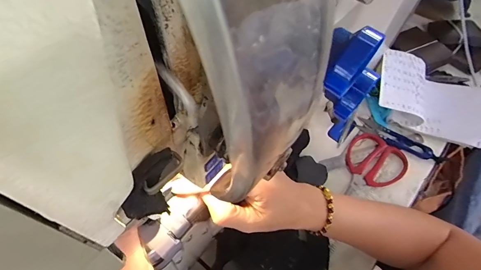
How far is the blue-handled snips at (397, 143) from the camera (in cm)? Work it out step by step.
Edge pixels: (360, 118), (445, 159)
True size ~ 15.1 cm
Apparent size = sqrt((445 - 360)**2 + (159 - 118)**2) = 94 px
Focal length ~ 320 px
Distance = focal length * true size / apparent size = 320 * 15.1 / 94 = 51.4 cm
